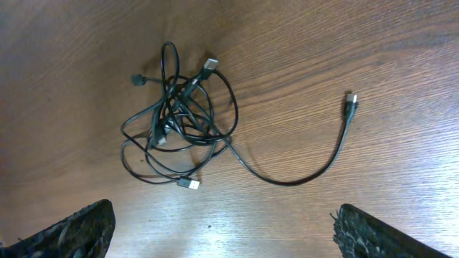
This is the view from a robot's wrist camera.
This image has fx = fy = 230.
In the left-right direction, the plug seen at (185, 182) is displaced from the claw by 6.3 cm to the left.
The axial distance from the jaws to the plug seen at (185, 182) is 20.7 cm.
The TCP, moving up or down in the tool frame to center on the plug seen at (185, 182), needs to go 14.4 cm down.
